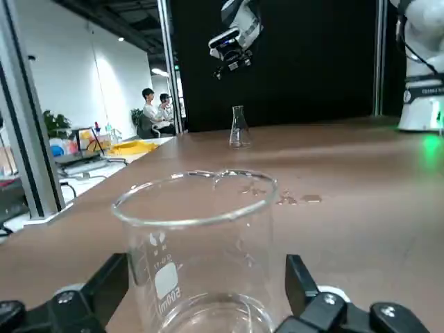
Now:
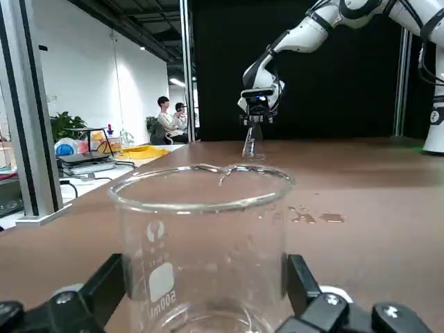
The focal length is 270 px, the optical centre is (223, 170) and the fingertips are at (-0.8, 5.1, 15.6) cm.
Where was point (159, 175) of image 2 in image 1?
[154, 185]
